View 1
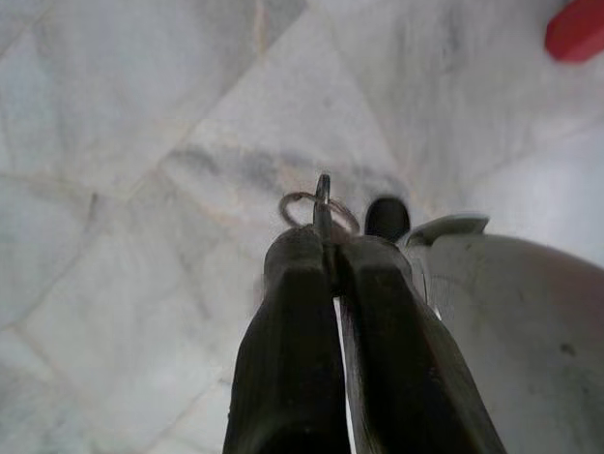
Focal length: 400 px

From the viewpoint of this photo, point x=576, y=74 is 58 centimetres away.
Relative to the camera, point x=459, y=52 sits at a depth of 60 centimetres.
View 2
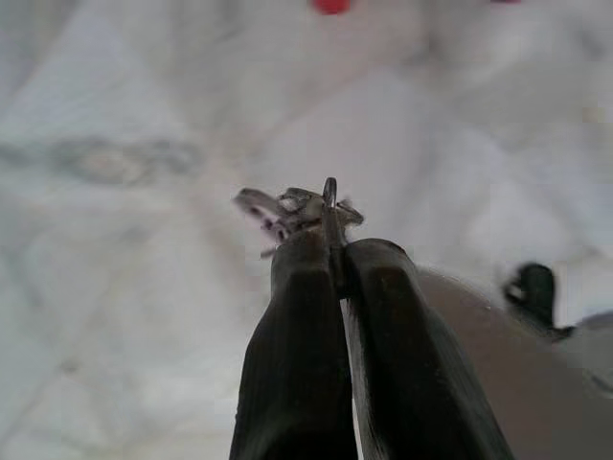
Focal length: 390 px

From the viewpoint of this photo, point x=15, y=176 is 76 centimetres away.
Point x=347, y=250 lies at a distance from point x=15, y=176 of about 91 centimetres.
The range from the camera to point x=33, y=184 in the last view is 75 centimetres.
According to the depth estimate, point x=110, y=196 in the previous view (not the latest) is 65 centimetres from the camera.
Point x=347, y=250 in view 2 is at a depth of 9 centimetres.
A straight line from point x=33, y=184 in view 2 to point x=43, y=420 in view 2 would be 47 centimetres long.
